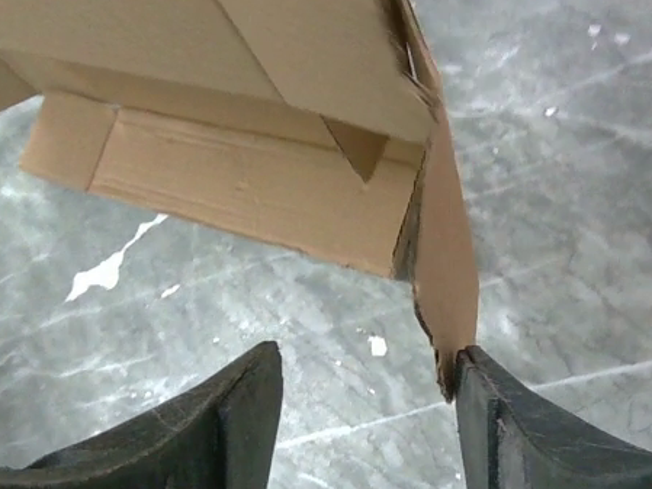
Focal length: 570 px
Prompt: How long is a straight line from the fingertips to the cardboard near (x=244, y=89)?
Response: Looks like 7.1 cm.

